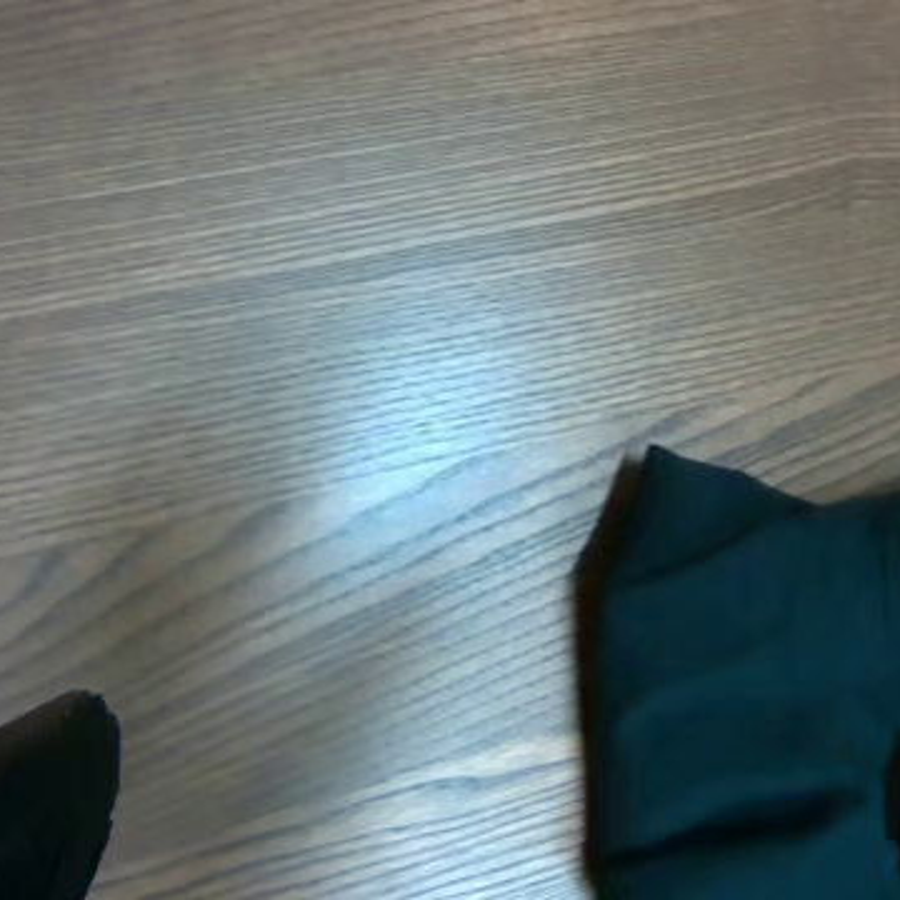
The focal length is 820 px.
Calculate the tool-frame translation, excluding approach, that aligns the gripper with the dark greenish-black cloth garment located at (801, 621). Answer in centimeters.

It's 13 cm to the right and 16 cm down.

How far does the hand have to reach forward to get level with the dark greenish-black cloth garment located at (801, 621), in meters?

Looks like 0.22 m.

